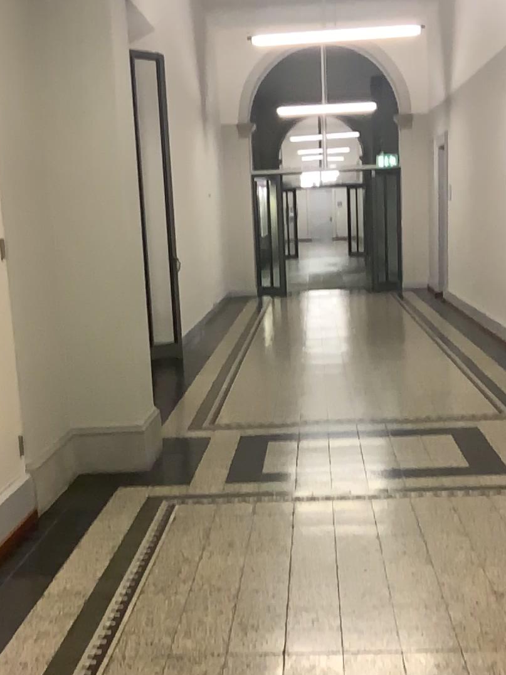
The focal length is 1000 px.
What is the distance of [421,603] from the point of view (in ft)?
12.5

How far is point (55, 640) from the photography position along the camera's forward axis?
3606 mm

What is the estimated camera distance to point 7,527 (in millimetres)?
4848

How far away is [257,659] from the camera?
11.1ft

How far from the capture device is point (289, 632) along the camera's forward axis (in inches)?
142
